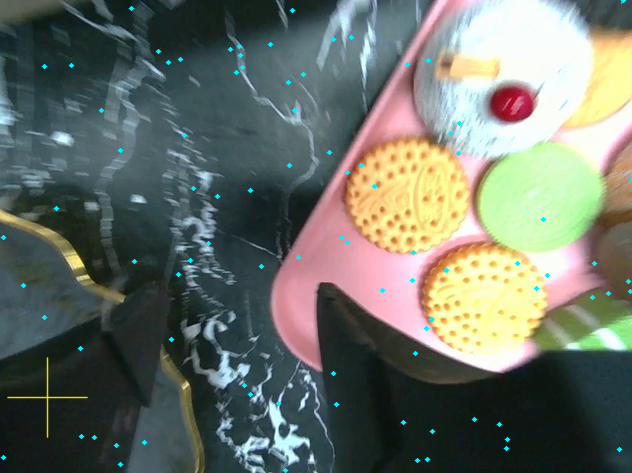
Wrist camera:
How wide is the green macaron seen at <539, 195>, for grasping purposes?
4.5 cm
